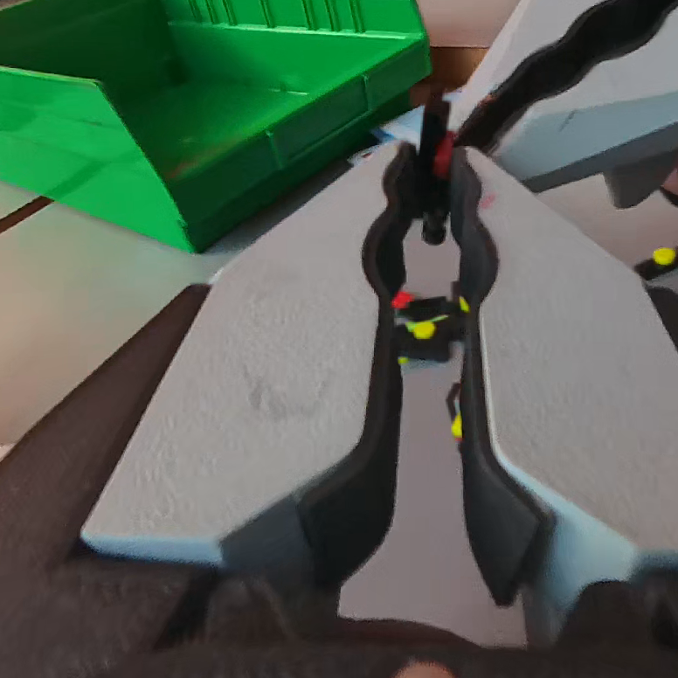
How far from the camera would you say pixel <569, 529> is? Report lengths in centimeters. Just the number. 7
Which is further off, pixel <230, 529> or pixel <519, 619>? pixel <519, 619>
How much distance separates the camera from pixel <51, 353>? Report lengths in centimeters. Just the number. 34
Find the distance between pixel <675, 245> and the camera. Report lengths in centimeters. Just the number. 28
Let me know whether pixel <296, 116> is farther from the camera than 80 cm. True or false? False.
